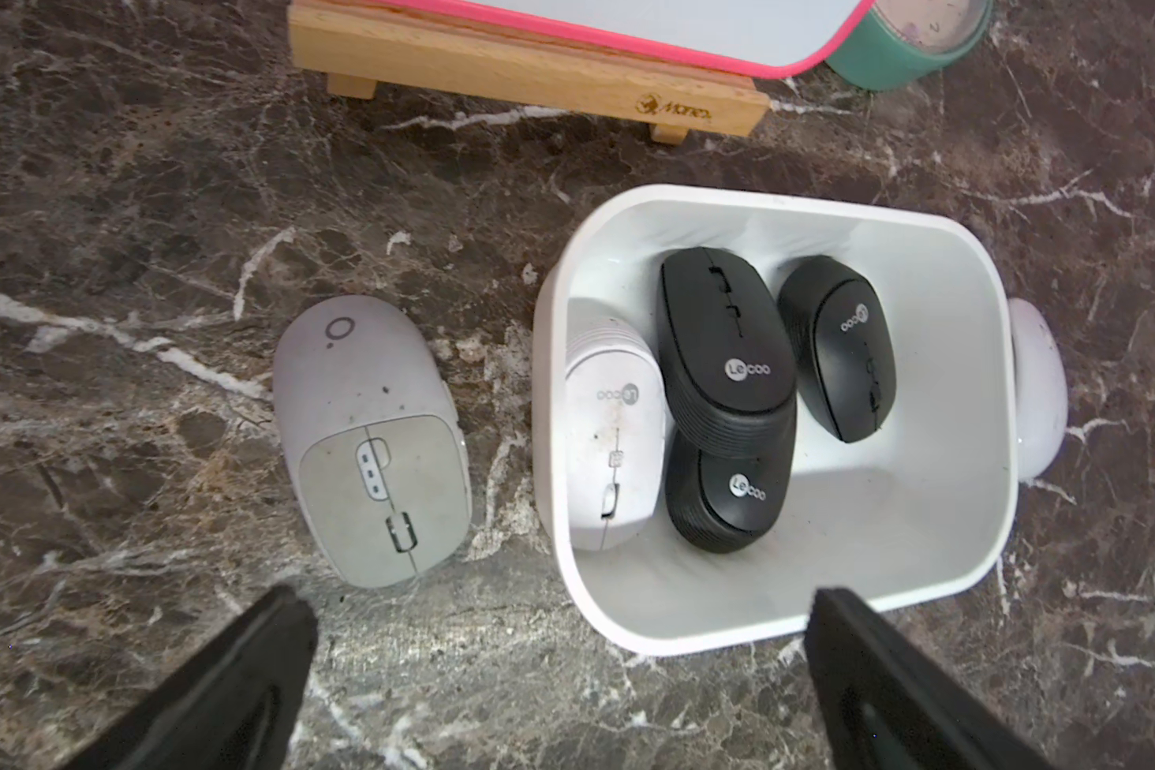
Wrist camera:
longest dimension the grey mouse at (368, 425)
Approximately 10.6 cm

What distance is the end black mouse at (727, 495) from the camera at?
Approximately 24.3 cm

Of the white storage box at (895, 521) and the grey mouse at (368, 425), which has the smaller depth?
The grey mouse

